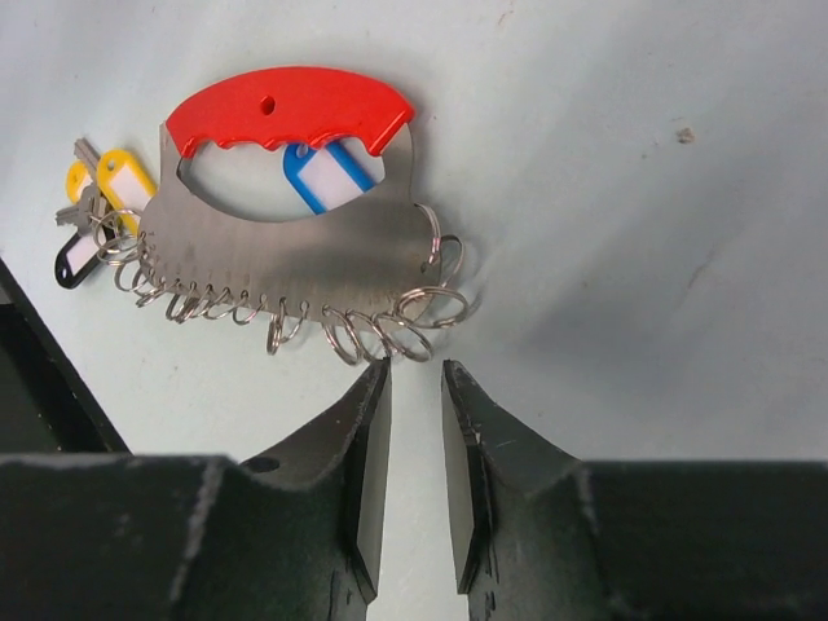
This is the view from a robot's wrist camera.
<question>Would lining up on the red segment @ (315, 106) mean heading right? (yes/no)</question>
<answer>No</answer>
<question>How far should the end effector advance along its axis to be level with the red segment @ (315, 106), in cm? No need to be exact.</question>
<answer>Approximately 9 centimetres</answer>
